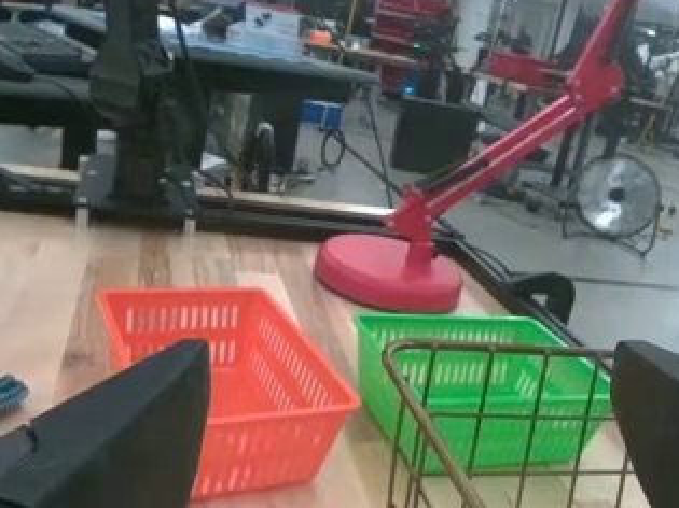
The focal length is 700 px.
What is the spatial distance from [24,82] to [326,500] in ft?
2.841

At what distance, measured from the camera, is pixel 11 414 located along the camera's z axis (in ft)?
1.310

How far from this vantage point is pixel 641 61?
461.4cm

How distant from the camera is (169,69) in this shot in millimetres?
674

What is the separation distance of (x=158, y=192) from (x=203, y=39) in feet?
2.109

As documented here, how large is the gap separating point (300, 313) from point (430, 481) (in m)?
0.229

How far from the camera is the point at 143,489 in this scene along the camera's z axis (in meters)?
0.081

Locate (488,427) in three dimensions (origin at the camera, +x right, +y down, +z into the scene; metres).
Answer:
(0.091, 0.106, 0.428)

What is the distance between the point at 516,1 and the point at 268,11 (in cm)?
359.3

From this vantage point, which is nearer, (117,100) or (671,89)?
(117,100)

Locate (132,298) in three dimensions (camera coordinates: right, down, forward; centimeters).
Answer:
(-13.1, 2.8, 44.6)

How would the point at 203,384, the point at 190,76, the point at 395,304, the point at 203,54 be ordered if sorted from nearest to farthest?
the point at 203,384
the point at 395,304
the point at 190,76
the point at 203,54

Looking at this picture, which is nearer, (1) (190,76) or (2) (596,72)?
(2) (596,72)

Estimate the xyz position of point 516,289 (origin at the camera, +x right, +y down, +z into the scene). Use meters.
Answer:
(0.177, 0.035, 0.699)

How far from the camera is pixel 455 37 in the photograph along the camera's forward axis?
14.915 ft

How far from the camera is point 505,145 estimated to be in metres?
0.669

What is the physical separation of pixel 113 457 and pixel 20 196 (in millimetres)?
701

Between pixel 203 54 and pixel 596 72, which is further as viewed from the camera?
pixel 203 54

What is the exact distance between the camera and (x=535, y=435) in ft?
1.460

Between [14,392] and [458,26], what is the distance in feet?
14.828

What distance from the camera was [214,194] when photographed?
839 mm

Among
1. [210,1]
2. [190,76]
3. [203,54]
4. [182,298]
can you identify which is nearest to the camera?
[182,298]

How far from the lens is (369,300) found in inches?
25.44
